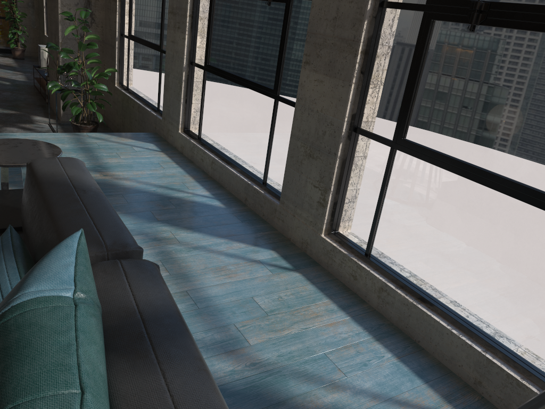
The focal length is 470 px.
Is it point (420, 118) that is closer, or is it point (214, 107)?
point (420, 118)

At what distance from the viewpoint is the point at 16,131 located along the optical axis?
5796mm

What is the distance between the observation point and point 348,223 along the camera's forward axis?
264 centimetres

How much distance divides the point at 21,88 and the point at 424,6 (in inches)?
309

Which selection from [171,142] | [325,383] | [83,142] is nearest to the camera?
[325,383]

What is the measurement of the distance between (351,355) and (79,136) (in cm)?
348

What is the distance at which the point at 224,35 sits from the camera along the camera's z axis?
3.69 metres

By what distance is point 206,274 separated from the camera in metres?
2.50

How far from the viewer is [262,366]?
1.91 metres

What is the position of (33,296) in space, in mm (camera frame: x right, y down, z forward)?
(-422, 163, 835)

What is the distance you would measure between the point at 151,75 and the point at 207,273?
3.34 meters

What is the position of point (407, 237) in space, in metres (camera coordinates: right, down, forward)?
(0.66, 0.16, 2.29)

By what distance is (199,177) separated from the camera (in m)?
3.89

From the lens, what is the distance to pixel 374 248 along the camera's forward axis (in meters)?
2.49

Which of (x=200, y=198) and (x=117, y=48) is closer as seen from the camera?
(x=200, y=198)

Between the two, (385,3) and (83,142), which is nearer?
(385,3)

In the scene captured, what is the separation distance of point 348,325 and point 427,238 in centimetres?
55

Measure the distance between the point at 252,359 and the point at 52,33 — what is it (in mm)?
6215

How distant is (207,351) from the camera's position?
6.37 ft

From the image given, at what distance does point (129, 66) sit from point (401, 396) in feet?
17.0

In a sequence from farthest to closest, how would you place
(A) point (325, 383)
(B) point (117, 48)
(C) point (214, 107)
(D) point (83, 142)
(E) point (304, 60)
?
(B) point (117, 48), (D) point (83, 142), (C) point (214, 107), (E) point (304, 60), (A) point (325, 383)

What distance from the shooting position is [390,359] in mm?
2065

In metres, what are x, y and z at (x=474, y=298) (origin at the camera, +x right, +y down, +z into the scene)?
(0.86, 0.40, 2.01)
